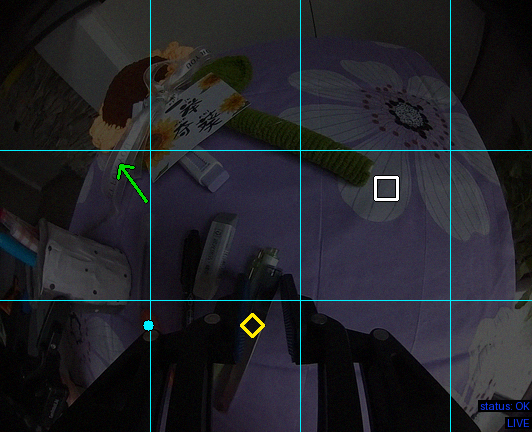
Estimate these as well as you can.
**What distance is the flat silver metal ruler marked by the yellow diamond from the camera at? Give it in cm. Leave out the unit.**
11.7

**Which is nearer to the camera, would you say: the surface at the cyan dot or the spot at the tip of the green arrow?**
surface at the cyan dot

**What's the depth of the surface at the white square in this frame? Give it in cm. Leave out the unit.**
13.3

